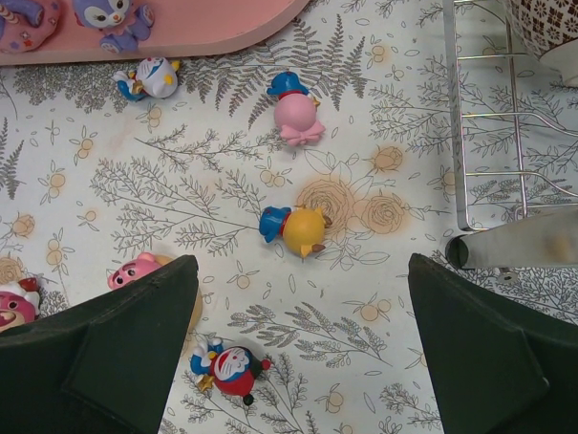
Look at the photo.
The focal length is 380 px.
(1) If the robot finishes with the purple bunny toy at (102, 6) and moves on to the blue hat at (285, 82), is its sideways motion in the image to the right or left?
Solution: Right.
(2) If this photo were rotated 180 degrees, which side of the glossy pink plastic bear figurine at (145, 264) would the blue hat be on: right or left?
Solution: Left.
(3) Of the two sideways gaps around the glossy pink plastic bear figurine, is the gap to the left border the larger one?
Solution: No.
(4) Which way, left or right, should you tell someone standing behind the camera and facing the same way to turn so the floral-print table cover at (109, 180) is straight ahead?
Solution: Left.
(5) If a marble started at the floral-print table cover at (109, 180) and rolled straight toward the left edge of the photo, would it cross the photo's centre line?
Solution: No.
